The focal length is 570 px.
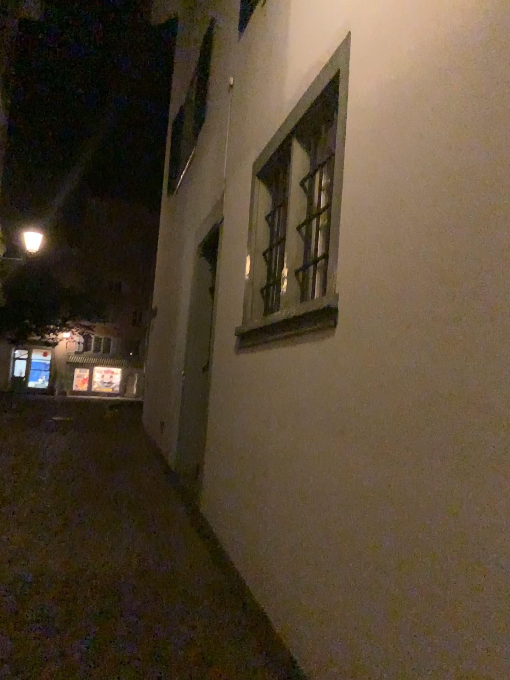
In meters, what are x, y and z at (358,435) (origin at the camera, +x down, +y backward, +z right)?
(0.42, -2.30, 0.42)

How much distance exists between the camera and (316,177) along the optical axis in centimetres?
333

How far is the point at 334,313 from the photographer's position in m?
2.66

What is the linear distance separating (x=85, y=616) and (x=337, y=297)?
2.48 meters

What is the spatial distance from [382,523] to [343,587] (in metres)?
0.43

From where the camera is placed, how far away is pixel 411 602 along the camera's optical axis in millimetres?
1796

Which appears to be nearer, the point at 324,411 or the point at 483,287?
the point at 483,287

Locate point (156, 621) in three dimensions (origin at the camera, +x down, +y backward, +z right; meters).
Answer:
(1.74, -3.41, -0.59)

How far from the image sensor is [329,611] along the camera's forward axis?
237cm

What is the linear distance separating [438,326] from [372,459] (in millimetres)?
620

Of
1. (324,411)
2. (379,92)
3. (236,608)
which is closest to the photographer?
(379,92)

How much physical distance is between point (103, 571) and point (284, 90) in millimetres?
3611

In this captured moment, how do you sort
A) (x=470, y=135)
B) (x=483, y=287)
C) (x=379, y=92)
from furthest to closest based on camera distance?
(x=379, y=92)
(x=470, y=135)
(x=483, y=287)

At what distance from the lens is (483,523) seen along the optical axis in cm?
153

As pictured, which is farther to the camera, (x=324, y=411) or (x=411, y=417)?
(x=324, y=411)

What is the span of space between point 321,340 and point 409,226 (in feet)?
2.87

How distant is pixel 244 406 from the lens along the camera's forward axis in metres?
4.09

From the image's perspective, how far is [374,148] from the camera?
2.42m

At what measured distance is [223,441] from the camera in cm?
462

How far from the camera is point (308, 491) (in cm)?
274

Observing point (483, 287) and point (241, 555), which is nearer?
point (483, 287)

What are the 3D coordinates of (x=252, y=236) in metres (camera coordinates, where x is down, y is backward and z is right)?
(-0.77, -4.53, -0.01)

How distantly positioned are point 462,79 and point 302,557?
2.14 meters
